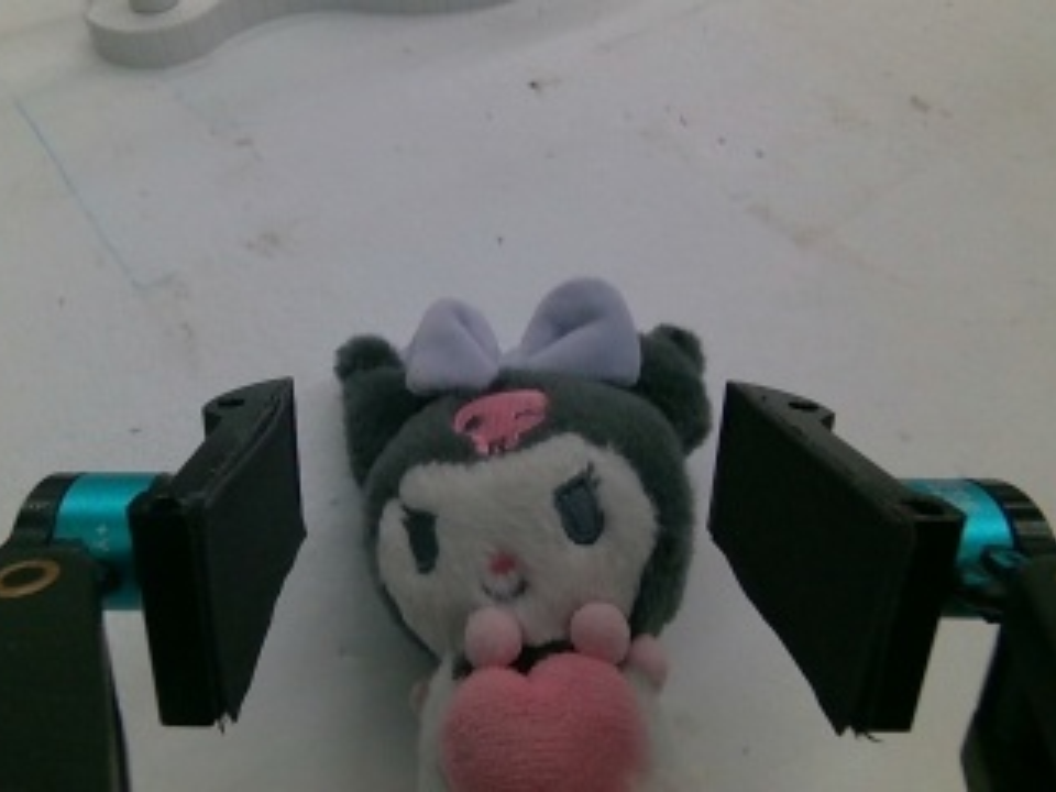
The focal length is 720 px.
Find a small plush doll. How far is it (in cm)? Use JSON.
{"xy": [519, 447], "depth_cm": 12.0}
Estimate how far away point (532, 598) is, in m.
0.110
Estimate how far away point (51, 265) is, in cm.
22.7
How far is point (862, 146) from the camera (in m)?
0.256
